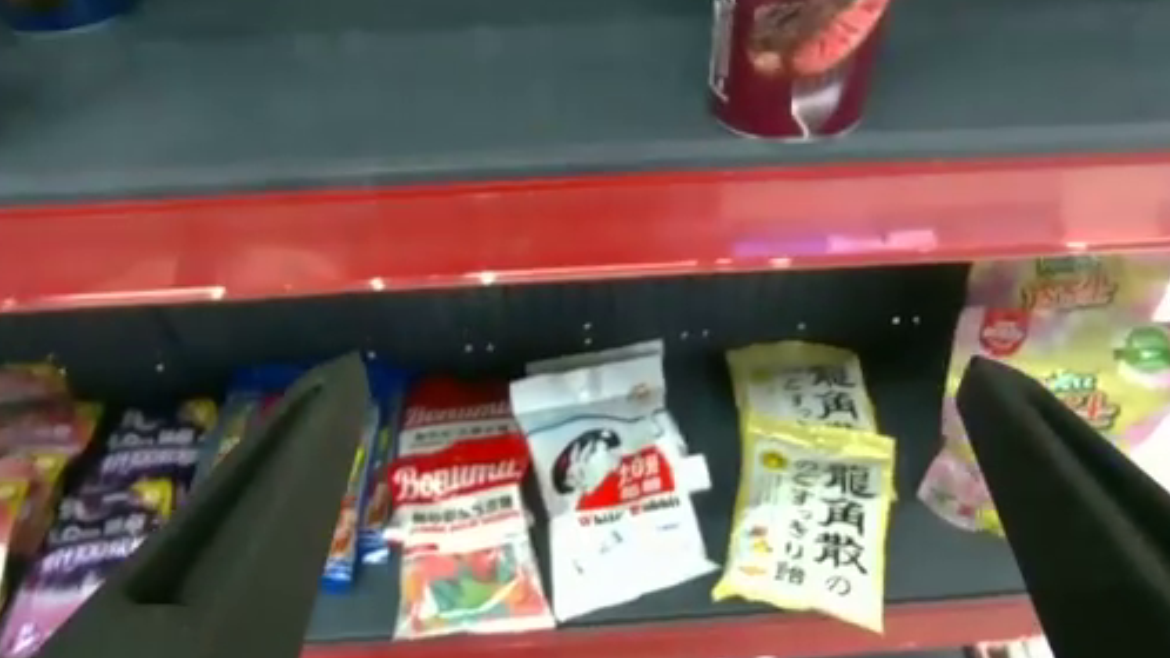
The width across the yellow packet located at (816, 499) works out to 12.2 centimeters.
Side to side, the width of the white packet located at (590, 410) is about 11.7 centimeters.
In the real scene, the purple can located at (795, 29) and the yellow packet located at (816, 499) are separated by 45.5 centimeters, point to point.
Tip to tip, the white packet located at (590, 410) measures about 20.8 centimeters.
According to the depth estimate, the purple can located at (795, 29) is 27.5 centimeters from the camera.
